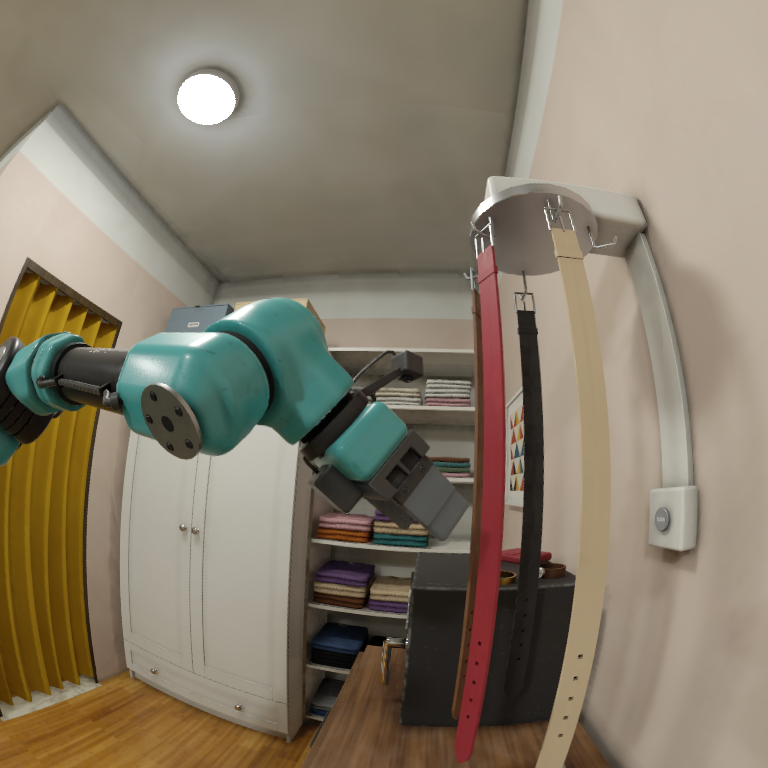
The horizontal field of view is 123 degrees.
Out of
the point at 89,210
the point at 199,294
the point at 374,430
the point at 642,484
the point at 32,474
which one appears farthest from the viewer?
the point at 199,294

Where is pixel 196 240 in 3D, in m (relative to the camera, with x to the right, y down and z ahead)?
(-1.200, -0.918, 1.937)

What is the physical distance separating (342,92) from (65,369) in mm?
1372

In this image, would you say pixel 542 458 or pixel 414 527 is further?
pixel 414 527

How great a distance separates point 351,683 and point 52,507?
1581 millimetres

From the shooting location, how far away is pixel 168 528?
1.379 m

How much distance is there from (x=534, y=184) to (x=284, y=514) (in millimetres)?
1375

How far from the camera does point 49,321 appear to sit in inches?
43.79

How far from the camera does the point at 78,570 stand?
1133 mm

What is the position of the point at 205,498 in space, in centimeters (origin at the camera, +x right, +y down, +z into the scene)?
(-79.4, 51.0, 139.5)

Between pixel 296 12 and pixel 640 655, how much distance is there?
180.1cm

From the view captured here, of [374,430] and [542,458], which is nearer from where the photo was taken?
[374,430]

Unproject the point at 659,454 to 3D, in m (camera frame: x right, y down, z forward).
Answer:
(0.399, 0.102, 0.402)

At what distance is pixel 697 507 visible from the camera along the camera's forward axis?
0.296m

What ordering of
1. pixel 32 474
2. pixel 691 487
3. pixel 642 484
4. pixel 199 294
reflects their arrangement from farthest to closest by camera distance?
1. pixel 199 294
2. pixel 32 474
3. pixel 642 484
4. pixel 691 487

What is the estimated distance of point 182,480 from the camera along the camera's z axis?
144.0cm

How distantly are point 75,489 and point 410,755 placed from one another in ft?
5.910

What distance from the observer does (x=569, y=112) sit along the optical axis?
1.960 feet

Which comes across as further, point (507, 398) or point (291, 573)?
point (507, 398)

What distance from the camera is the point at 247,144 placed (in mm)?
1270

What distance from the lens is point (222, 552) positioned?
132.3cm

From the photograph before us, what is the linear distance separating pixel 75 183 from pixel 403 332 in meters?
2.020

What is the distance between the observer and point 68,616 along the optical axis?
968mm
